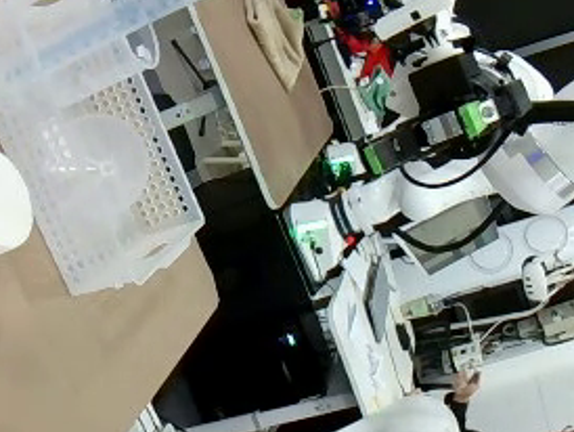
Range to point (407, 330)?
Answer:
3.002 m
depth check: point (74, 168) vs point (227, 84), which is farther
Answer:
point (227, 84)
Which is more close to camera, point (367, 351) or point (70, 389)?
Answer:
point (70, 389)
I'm wondering how far point (74, 168) is from point (70, 389).
Answer:
0.237 m
What's the distance between point (367, 351) and point (15, 332)?
Answer:
1.676 m
Say the depth of point (15, 332).
Answer:
0.583 m
Report the point-to-point distance between point (407, 330) and point (11, 294).
Answer:
2.544 m
